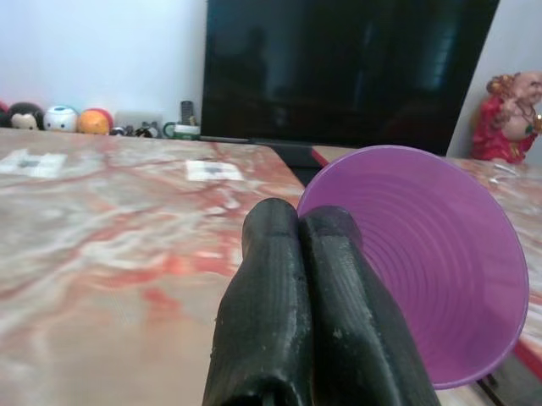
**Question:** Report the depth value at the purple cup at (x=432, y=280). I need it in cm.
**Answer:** 13.9cm

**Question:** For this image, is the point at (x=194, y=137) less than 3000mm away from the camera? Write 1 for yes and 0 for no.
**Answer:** 1

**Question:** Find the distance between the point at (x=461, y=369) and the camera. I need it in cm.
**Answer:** 10.9cm

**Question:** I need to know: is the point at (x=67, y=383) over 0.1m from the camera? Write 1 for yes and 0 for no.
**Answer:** 1

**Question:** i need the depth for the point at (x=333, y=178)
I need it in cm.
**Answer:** 12.7cm

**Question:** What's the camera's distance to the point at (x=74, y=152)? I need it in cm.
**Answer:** 62.2cm

